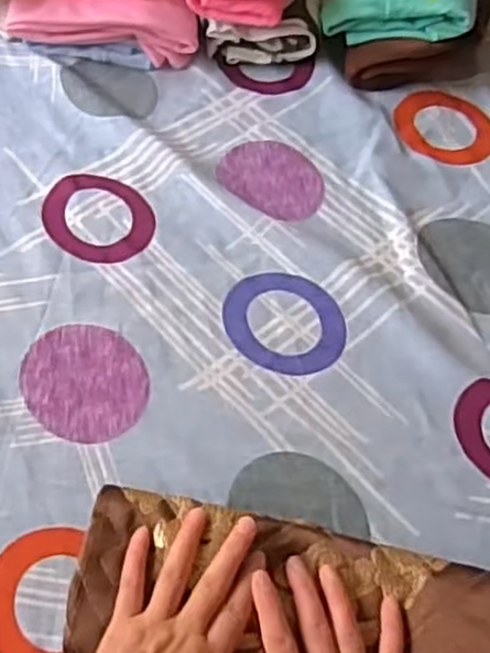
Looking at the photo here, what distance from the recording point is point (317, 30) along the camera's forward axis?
2.460ft

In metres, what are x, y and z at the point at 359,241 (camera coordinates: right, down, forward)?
(0.096, -0.074, 0.695)

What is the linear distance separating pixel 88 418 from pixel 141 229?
0.171 m

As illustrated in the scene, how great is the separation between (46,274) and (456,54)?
435 mm

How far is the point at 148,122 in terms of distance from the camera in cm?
71.8

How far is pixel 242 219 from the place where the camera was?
2.213 ft

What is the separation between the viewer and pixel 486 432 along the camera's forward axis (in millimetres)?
628

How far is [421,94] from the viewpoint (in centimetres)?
77.5

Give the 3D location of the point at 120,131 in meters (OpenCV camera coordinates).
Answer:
(-0.112, -0.176, 0.701)

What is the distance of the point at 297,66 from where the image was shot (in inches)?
30.43

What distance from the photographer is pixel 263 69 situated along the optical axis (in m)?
0.768

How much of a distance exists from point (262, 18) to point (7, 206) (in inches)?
11.41

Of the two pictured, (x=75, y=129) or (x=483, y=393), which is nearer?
(x=483, y=393)

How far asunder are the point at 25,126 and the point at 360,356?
35.4cm

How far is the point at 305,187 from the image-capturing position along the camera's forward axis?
710mm

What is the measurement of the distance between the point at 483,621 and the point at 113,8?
1.850ft

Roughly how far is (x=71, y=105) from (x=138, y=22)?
3.93 inches

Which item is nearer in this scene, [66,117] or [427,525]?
[427,525]

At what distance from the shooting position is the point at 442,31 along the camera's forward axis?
731mm

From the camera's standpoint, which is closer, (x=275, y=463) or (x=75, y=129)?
(x=275, y=463)

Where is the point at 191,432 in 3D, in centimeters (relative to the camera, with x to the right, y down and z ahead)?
(-4.0, 7.4, 58.7)
